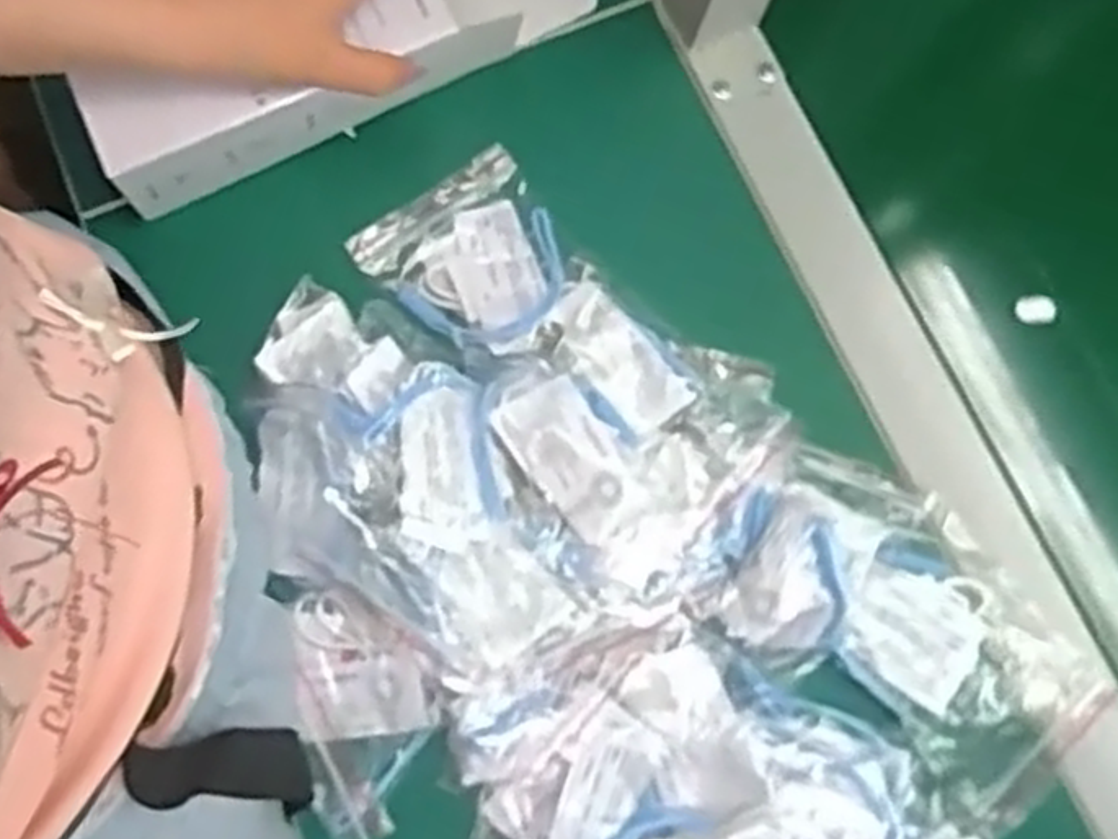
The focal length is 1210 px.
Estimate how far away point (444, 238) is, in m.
0.546
